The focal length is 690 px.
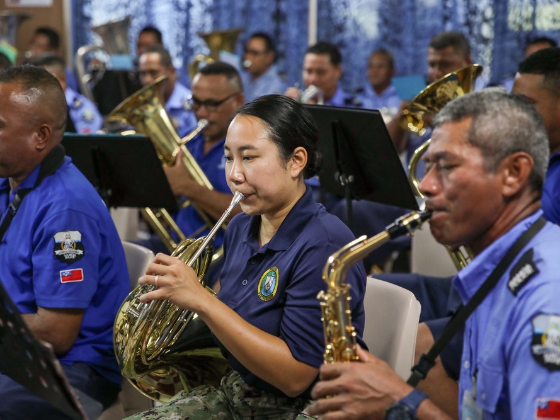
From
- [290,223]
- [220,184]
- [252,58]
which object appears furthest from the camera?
[252,58]

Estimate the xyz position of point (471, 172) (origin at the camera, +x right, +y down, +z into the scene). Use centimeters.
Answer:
(37, -7, 135)

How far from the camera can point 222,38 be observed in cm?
664

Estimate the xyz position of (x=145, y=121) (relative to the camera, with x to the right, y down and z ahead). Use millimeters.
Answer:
(-778, -513, 3981)

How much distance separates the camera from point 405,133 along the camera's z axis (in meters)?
4.71

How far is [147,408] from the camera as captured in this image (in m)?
2.38

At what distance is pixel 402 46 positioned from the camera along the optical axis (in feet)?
22.2

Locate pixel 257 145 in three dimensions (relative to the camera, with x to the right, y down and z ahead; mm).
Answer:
(-62, -179, 1926)

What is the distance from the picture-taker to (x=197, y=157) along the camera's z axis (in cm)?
408

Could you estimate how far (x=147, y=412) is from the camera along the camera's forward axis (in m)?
1.94

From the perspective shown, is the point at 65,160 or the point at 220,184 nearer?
the point at 65,160

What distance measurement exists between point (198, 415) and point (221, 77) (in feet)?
8.33

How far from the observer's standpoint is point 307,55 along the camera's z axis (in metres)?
5.76

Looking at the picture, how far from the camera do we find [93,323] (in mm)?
2256

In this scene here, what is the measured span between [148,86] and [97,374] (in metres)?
2.13

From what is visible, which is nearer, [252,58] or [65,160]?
[65,160]

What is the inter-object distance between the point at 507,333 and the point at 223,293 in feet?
3.01

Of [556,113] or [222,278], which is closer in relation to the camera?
[222,278]

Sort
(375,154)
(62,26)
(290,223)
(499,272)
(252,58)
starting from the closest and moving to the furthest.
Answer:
(499,272) < (290,223) < (375,154) < (252,58) < (62,26)

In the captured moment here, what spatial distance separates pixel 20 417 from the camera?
6.69 ft

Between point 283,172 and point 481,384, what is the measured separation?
2.80 ft

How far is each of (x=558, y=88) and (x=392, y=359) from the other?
1.41 meters

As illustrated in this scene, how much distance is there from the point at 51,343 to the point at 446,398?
1.18 m
